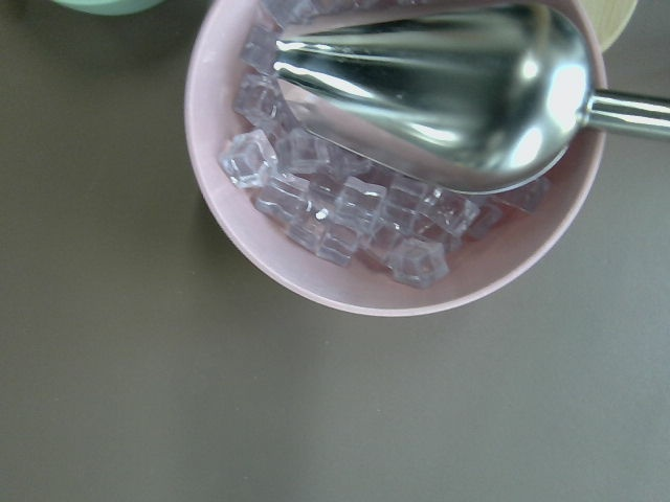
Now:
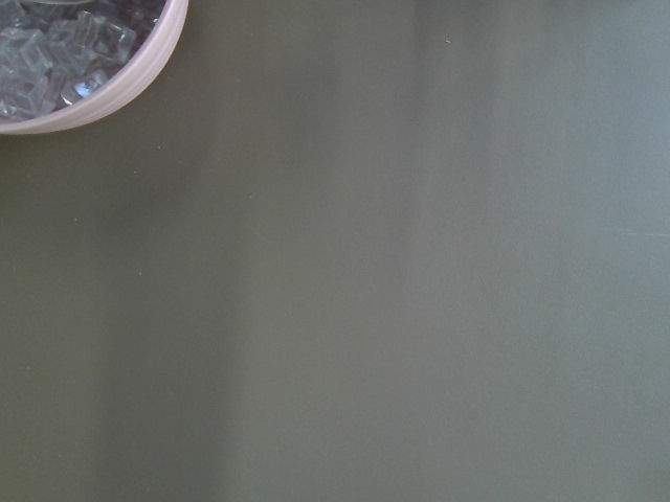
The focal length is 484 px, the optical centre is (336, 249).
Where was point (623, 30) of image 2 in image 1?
out of view
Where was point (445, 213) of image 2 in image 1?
out of view
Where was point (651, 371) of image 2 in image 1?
out of view
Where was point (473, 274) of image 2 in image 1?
out of view
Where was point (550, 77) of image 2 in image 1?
out of view
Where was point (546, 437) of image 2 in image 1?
out of view
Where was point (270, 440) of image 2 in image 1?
out of view
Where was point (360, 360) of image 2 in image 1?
out of view
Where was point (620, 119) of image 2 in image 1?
out of view
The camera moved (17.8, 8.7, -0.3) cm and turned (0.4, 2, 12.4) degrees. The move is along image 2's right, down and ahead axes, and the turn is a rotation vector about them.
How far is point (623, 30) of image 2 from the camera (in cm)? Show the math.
In image 1: out of view, so can't triangulate
Estimated depth ≈ 33.2 cm
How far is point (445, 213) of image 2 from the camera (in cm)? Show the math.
In image 1: out of view, so can't triangulate
Estimated depth ≈ 33.2 cm
